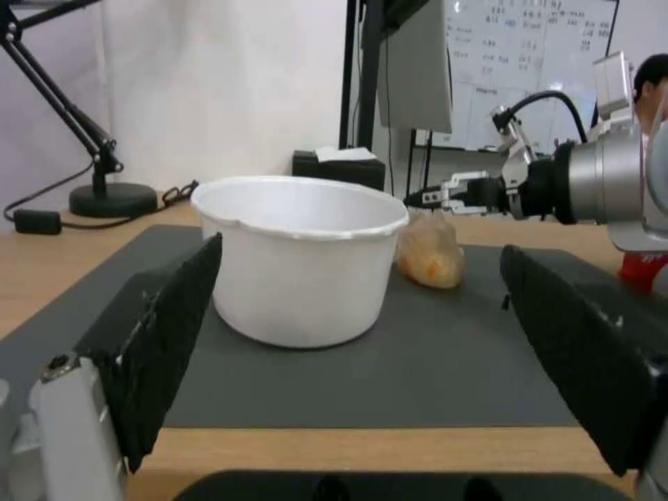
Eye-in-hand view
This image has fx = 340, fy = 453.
I need to know which of pixel x=477, y=355 and the whiteboard at x=519, y=65 is farther from the camera.
the whiteboard at x=519, y=65
distance from camera to pixel x=327, y=247? I need it in m.
0.277 metres
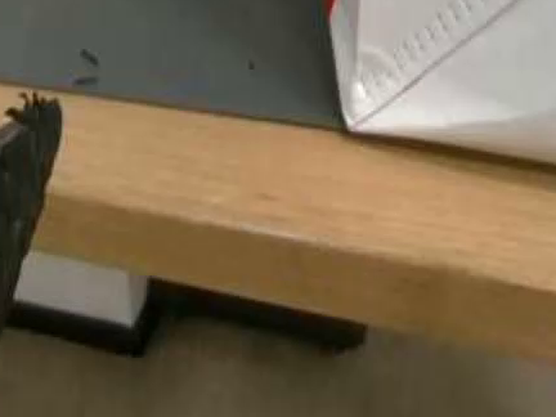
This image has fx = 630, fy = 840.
distance from camera to pixel x=492, y=373? I need it in m.
1.331 metres
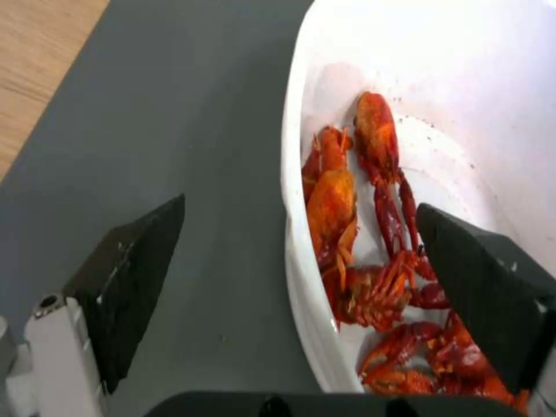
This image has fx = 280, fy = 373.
distance from camera to the white round bowl at x=324, y=325? I need it in m.
0.096 metres
